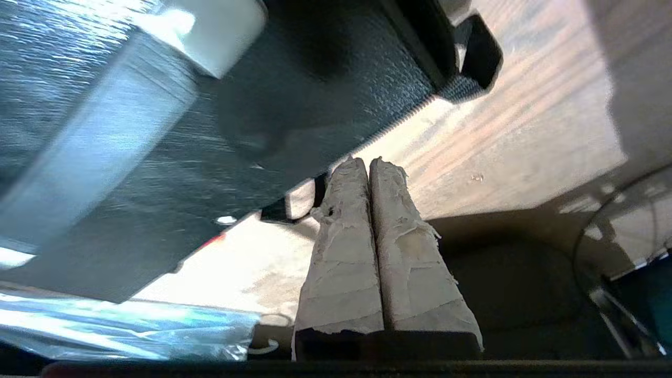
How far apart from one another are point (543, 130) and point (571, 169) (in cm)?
11.0

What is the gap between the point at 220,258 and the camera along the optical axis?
1.648 ft

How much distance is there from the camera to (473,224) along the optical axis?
53.5cm

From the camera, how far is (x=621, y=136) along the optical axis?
0.42 m

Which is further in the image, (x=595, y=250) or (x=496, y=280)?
(x=595, y=250)

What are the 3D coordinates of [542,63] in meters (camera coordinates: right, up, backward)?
(0.196, 0.123, -0.319)

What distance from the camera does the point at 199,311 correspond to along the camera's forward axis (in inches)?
24.81

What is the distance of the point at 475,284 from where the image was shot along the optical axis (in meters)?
0.49

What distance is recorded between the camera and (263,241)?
0.48 meters

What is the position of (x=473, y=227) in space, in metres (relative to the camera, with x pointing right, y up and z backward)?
(0.217, -0.056, -0.541)

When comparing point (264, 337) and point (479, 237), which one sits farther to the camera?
point (264, 337)

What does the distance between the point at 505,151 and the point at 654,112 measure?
6.93 inches

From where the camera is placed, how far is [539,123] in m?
0.38

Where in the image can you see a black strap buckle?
[472, 58]

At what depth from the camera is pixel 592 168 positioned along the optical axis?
1.532ft

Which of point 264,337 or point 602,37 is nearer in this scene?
point 602,37

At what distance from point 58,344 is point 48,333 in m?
0.04

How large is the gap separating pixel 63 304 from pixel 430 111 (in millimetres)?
589
